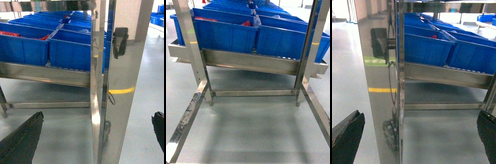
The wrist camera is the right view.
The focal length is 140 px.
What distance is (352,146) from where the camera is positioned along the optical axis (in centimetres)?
8.3

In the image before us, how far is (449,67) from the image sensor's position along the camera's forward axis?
87.2 centimetres

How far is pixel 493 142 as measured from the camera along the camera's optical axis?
8.4 cm

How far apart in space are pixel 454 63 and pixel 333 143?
88.5 centimetres

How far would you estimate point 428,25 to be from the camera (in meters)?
1.446

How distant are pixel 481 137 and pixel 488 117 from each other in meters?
0.020

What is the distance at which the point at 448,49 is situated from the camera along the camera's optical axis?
32.58 inches

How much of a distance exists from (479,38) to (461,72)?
489mm

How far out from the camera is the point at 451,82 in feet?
2.933

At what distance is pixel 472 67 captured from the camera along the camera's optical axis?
0.913m

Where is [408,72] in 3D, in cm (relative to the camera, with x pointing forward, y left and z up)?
(82.9, 3.7, 5.9)

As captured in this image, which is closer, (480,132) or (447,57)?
(480,132)

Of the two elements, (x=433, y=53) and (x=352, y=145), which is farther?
(x=433, y=53)

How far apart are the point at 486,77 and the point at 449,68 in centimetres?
25.3

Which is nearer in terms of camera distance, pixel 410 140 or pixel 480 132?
pixel 480 132

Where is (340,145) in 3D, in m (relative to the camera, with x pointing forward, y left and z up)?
(0.068, 0.038, -0.033)

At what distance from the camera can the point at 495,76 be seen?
2.740 ft

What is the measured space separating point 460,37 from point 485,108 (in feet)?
1.948

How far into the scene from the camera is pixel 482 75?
887mm

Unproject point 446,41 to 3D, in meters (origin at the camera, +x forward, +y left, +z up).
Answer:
(0.802, -0.186, 0.233)
